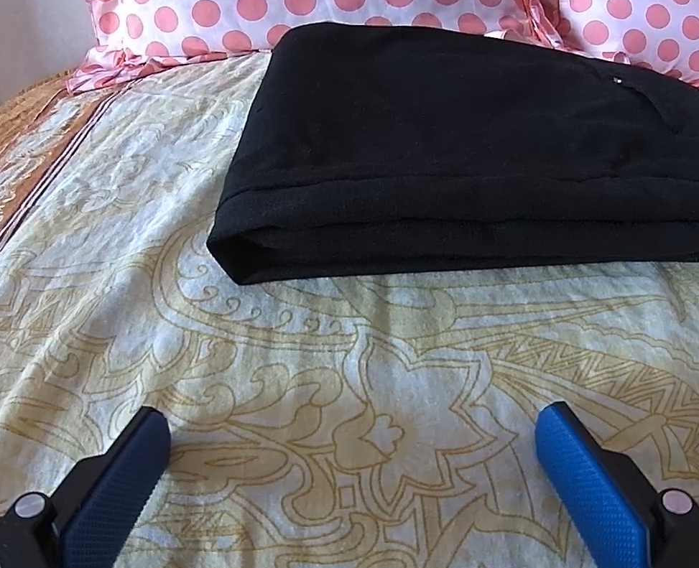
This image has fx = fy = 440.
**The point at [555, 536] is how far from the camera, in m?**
That's 0.089 m.

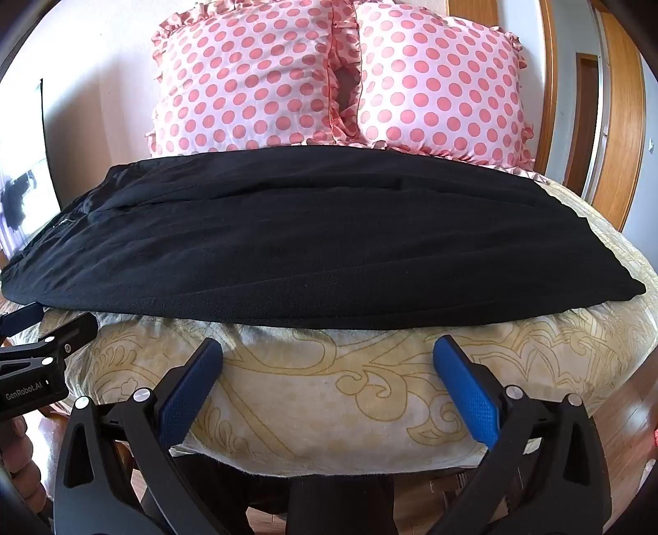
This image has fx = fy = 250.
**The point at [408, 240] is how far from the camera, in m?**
That's 0.178 m.

